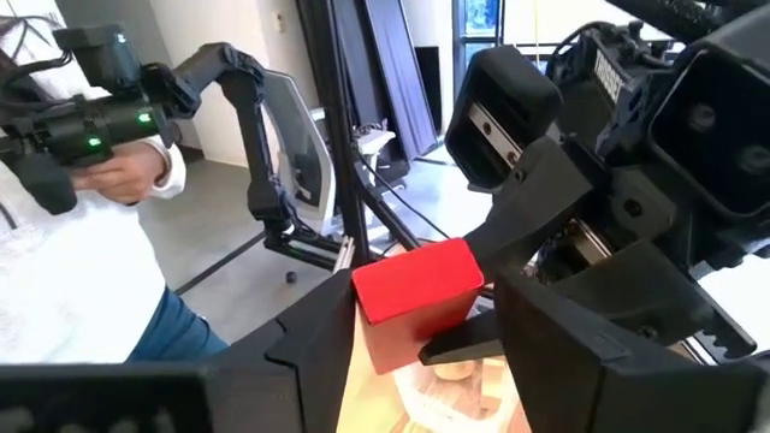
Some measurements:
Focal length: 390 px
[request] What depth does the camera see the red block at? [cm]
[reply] Somewhere near 9.7 cm.
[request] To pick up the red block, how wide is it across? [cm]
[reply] Just about 3.2 cm.
